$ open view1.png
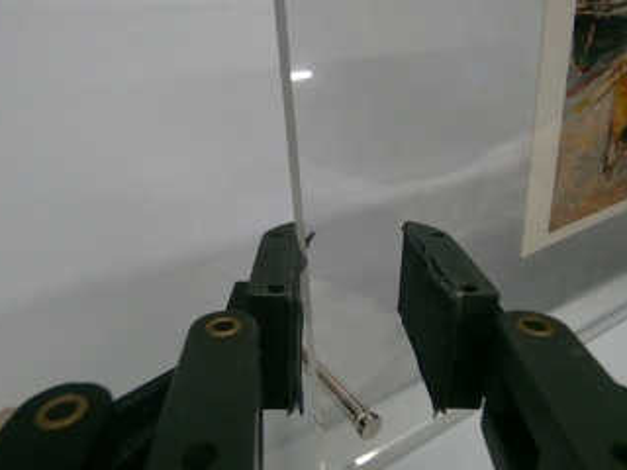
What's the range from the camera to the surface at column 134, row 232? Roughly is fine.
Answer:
19 centimeters
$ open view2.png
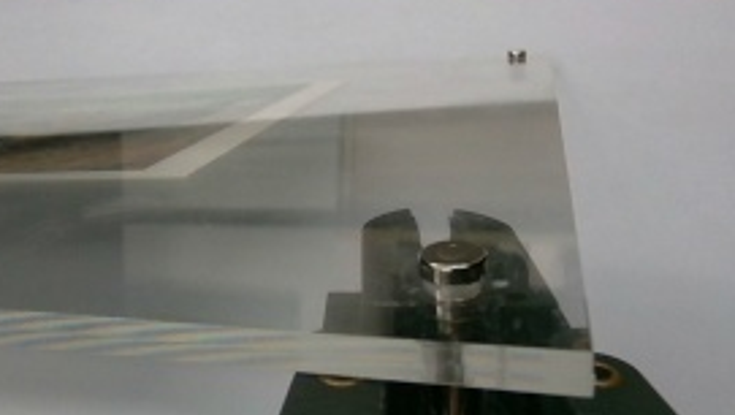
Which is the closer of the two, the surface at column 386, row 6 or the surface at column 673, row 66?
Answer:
The surface at column 673, row 66
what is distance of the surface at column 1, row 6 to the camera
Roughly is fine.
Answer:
49 centimeters
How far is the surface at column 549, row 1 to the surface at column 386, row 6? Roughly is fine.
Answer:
9 centimeters
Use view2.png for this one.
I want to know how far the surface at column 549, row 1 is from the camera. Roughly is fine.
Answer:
33 centimeters
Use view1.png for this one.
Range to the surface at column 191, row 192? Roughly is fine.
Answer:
21 centimeters
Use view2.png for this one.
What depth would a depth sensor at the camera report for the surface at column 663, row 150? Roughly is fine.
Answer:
22 centimeters
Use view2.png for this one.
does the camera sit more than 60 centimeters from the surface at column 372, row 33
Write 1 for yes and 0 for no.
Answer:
0
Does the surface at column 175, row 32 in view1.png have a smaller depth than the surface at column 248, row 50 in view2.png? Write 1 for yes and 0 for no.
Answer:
1
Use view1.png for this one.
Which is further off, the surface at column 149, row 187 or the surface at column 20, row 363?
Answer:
The surface at column 149, row 187
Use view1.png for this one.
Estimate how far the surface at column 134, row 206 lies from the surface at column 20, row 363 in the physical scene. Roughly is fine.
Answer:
8 centimeters
